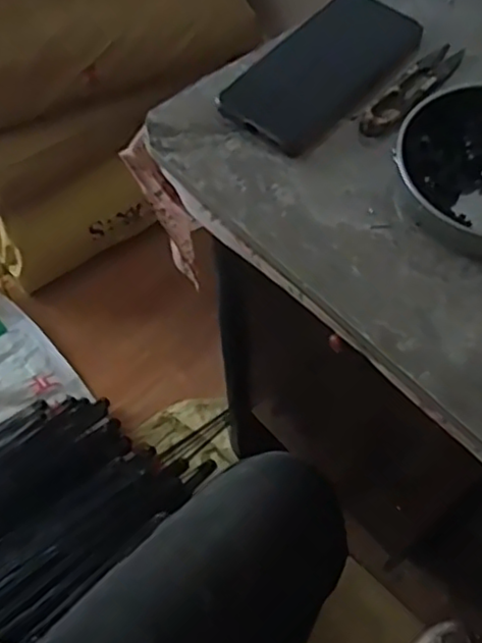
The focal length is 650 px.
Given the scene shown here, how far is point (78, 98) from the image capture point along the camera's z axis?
120.1 cm

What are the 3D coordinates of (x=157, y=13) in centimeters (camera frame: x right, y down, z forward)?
(-14.2, -52.7, 121.0)

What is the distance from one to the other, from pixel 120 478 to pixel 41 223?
1.820 feet

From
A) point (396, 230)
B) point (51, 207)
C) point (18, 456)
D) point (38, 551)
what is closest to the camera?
point (396, 230)

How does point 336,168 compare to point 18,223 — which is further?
point 18,223

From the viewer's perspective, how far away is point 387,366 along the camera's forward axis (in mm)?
399

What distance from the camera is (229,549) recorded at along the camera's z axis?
1.642 ft

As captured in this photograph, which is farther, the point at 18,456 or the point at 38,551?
the point at 18,456

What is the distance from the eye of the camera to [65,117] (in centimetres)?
120.1

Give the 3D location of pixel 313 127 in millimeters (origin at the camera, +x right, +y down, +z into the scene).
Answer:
(54, -140, 497)

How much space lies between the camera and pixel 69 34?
1.127 metres

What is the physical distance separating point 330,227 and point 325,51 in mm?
162

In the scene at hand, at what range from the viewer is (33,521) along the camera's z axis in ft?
3.377

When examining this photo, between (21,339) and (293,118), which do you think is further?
(21,339)

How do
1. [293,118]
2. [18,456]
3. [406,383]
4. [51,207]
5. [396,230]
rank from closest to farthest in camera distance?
[406,383] < [396,230] < [293,118] < [18,456] < [51,207]

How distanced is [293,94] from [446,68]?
0.423 ft

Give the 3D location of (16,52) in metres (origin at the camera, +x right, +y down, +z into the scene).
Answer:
(-0.344, -0.410, 1.083)

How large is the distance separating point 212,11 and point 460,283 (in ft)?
3.312

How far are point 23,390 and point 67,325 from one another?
164 mm

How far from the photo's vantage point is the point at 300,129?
19.44 inches

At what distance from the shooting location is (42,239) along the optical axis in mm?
1335

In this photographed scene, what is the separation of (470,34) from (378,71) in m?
0.097

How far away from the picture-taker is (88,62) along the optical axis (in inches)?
46.17
